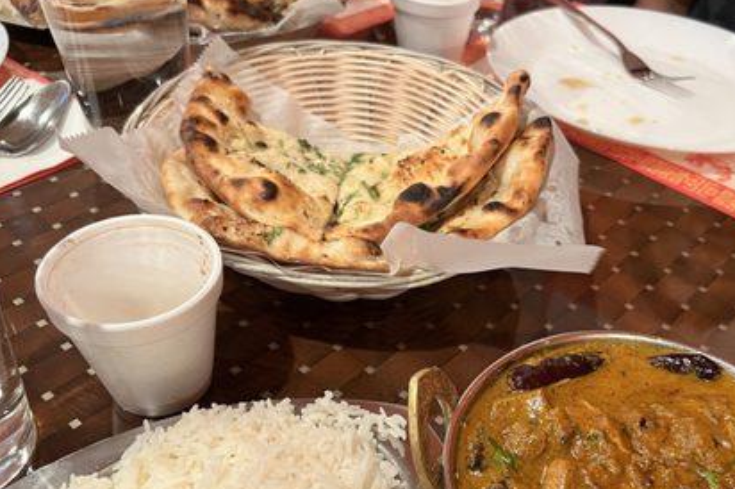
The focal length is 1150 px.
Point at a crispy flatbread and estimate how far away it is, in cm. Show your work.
Position in the image: (254, 231)
Endpoints: (163, 188), (384, 270)
Size in pixels = √((384 − 163)² + (270 − 188)²) = 236 px
Physical size ≈ 11.5 cm
Depth = focal length × physical size ÷ size in pixels = 1150 × 11.5 ÷ 236 = 56.0 cm
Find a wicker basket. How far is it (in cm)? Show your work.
Position in the image: (357, 113)
Endpoints: (261, 277), (396, 49)
Size in pixels = √((396 − 261)² + (277 − 49)²) = 265 px
Physical size ≈ 16.2 cm
Depth = focal length × physical size ÷ size in pixels = 1150 × 16.2 ÷ 265 = 70.3 cm
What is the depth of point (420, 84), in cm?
70.3
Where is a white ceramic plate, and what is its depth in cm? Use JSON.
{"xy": [646, 113], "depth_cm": 76.9}
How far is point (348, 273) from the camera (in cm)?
55.3
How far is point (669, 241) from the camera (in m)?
0.672
